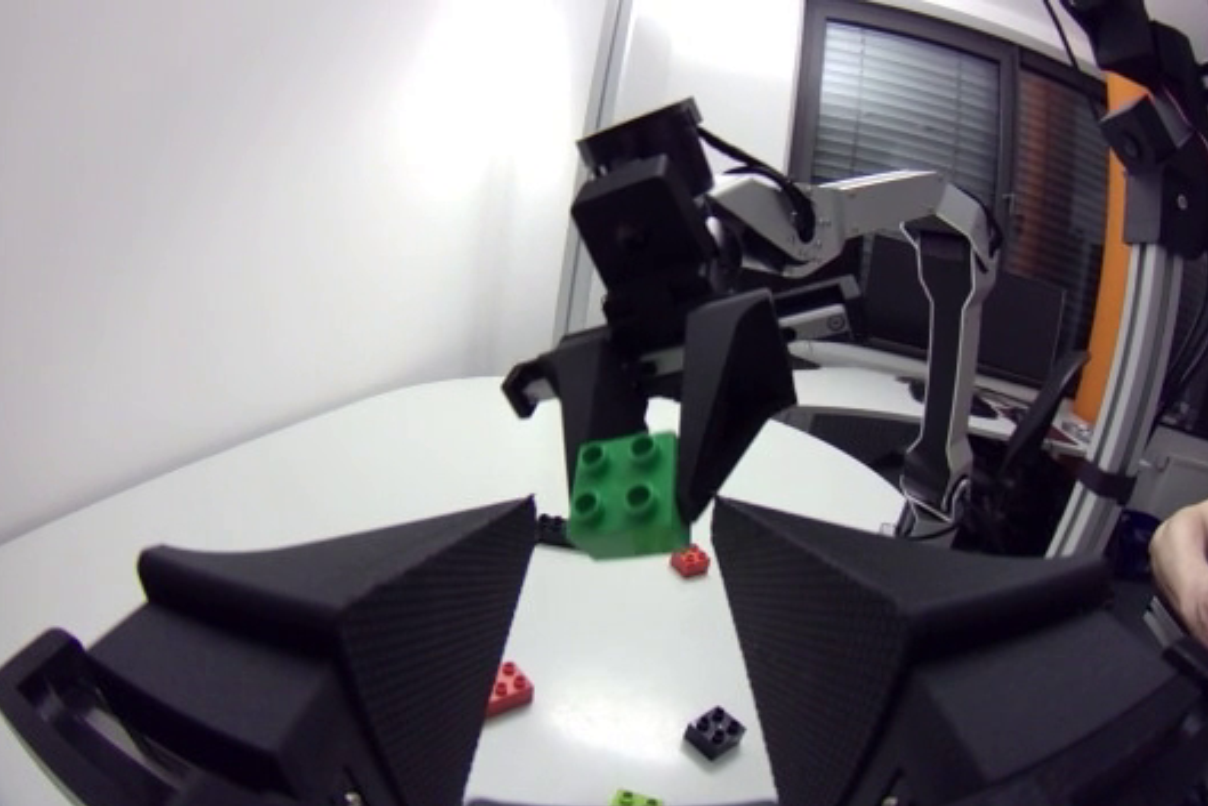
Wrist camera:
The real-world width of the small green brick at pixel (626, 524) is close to 2.9 cm.
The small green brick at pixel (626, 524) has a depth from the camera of 13.7 cm.
